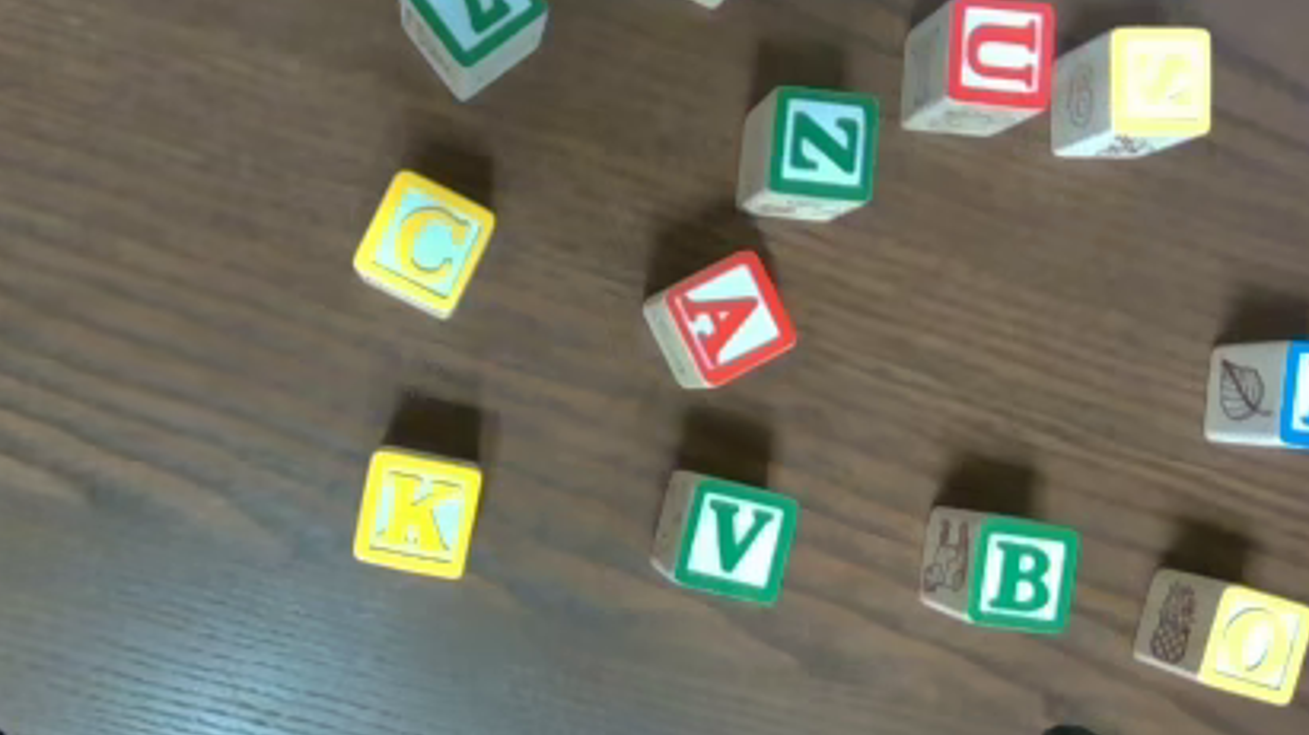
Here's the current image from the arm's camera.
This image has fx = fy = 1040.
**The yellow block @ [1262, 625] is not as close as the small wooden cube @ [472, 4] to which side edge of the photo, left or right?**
left

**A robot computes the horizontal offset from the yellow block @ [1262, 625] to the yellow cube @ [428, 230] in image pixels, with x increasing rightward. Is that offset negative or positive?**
negative

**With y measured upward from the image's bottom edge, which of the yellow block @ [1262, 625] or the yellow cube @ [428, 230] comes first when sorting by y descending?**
the yellow cube

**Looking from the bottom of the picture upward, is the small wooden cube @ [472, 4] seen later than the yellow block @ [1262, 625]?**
yes

